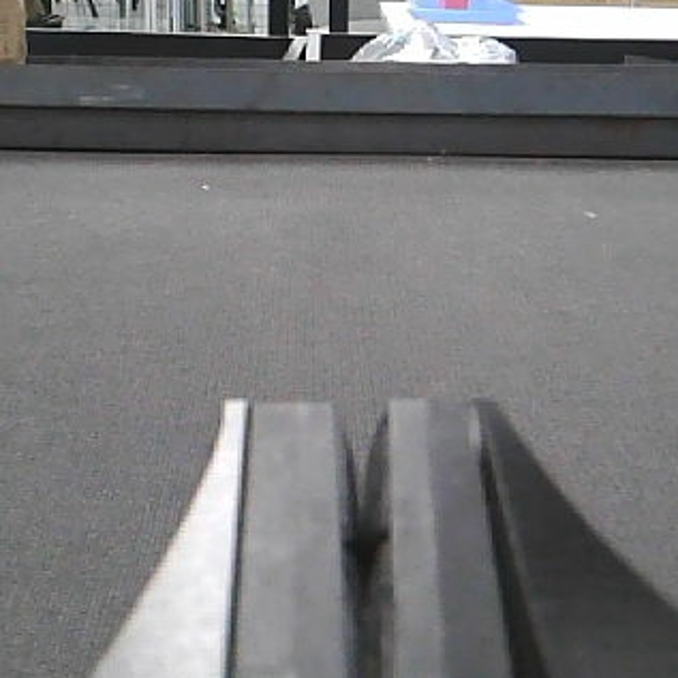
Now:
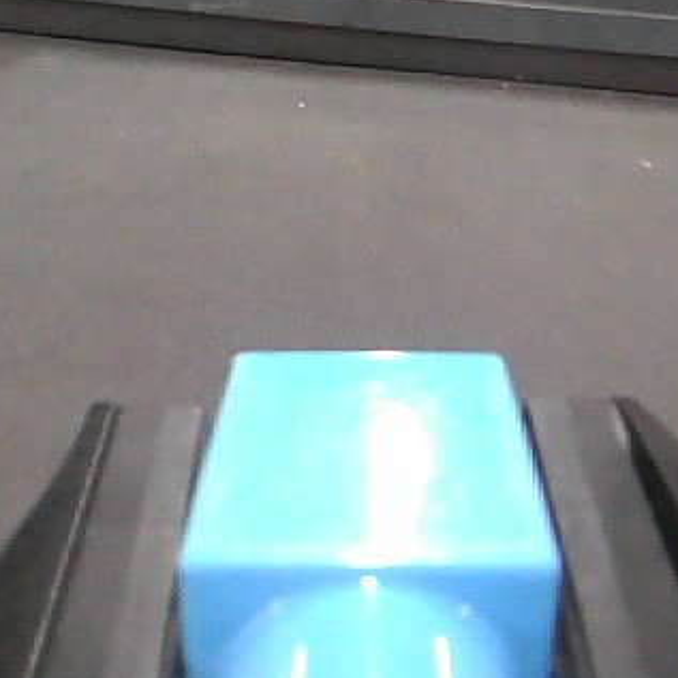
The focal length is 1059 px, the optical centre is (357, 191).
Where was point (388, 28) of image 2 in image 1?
[298, 109]
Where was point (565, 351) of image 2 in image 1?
[526, 392]
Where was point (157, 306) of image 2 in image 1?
[22, 383]
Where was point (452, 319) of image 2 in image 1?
[387, 370]
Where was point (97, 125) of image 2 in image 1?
out of view
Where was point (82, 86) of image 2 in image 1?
out of view
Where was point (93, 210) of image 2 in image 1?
out of view
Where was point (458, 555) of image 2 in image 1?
out of view
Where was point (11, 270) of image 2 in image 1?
out of view
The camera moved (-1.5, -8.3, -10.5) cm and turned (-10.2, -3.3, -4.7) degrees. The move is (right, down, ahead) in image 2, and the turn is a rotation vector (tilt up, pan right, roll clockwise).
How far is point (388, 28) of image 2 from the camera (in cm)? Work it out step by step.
Same point in image 1: (298, 109)
Lens distortion: small
With the camera's turn undone = (298, 109) rotated by (10.2, 3.3, 4.7) degrees = (373, -87)
Parallax in y = -87 - 28 = -115 px
Pixels from centre = -87 - 191 = -278 px
Depth = (focal length × move down - pixels from centre × move ahead) / parallax = (1059 × (-8.3) - (-278) × (-10.5)) / (-115) = (-8789.7 - 2919) / (-115) = -11708.7 / (-115) = 101.8 cm
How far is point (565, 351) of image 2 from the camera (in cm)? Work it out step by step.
Same point in image 1: (526, 392)
Lens distortion: small
With the camera's turn undone = (526, 392) rotated by (10.2, 3.3, 4.7) degrees = (576, 218)
Parallax in y = 218 - 351 = -133 px
Pixels from centre = 218 - 191 = 27 px
Depth = (focal length × move down - pixels from centre × move ahead) / parallax = (1059 × (-8.3) - 27 × (-10.5)) / (-133) = (-8789.7 - (-283.5)) / (-133) = -8506.2 / (-133) = 64.0 cm
